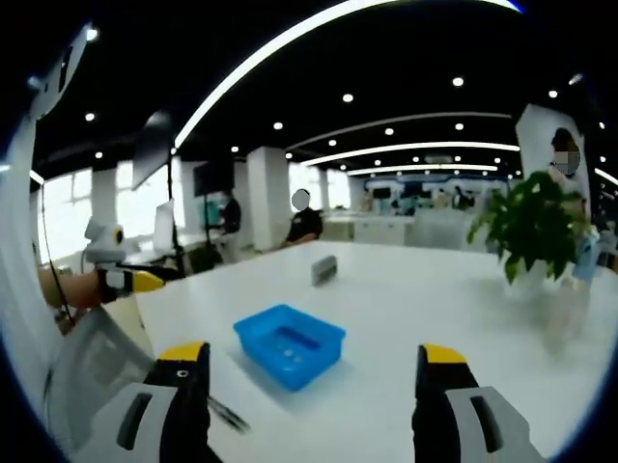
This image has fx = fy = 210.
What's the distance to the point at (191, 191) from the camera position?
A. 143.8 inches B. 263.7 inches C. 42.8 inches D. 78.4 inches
A
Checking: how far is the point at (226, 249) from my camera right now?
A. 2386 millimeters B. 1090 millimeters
A
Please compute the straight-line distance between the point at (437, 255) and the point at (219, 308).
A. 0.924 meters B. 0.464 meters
A
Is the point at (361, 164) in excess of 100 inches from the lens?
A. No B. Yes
B
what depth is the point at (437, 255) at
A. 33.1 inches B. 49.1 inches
A
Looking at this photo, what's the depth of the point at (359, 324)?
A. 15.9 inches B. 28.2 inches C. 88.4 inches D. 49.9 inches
A
